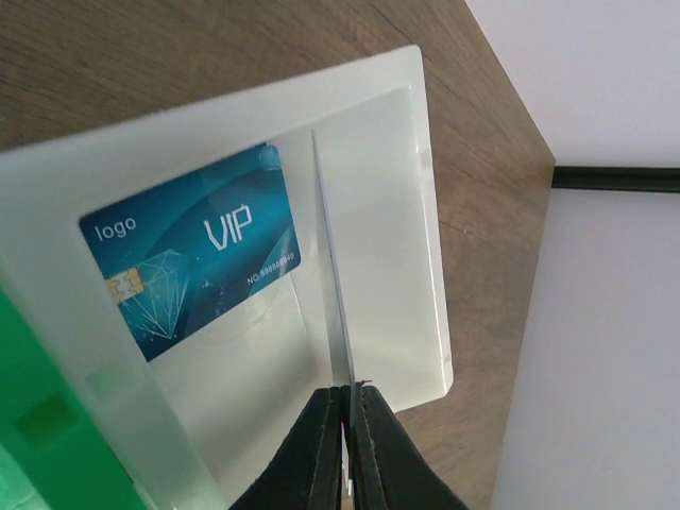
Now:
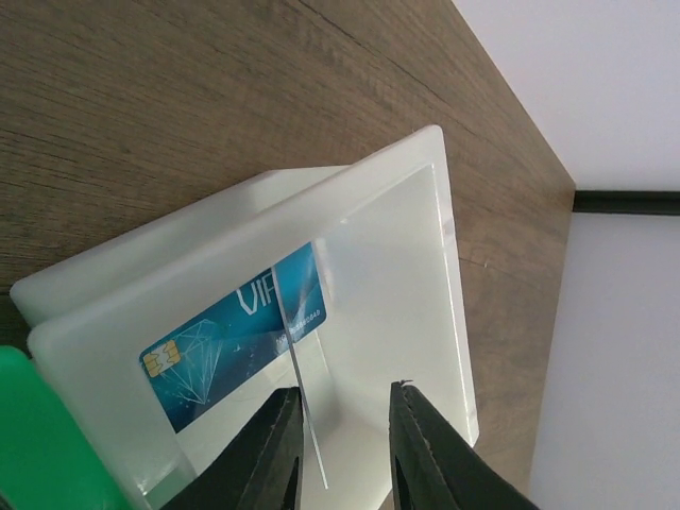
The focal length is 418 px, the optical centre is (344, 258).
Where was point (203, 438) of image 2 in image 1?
[170, 379]
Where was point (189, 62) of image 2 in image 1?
out of view
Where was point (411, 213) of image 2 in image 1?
[388, 142]
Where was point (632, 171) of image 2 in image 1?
[610, 146]
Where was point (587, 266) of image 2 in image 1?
[563, 241]
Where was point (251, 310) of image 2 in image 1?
[220, 246]
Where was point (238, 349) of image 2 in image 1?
[207, 285]
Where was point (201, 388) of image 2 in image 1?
[167, 322]
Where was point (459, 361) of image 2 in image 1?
[434, 302]
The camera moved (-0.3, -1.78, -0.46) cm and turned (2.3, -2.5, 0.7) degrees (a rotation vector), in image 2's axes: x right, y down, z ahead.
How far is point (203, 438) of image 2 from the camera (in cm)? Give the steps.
Match in image 1: (170, 379)
Lens distortion: small
Without the rotation = (170, 379) rotated by (-2.3, 2.5, -0.7) degrees = (191, 397)
Shift in y = 397 − 438 = -41 px
Pixels from centre = 397 − 258 = 139 px
Depth = (focal length × move down − pixels from centre × move ahead) ÷ shift = (418 × (-1.78) − 139 × (-0.46)) ÷ (-41) = (-744.04 − (-63.94)) ÷ (-41) = -680.1 ÷ (-41) = 16.6 cm
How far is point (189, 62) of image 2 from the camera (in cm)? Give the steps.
Match in image 1: out of view, so can't triangulate
Depth ≈ 14.8 cm
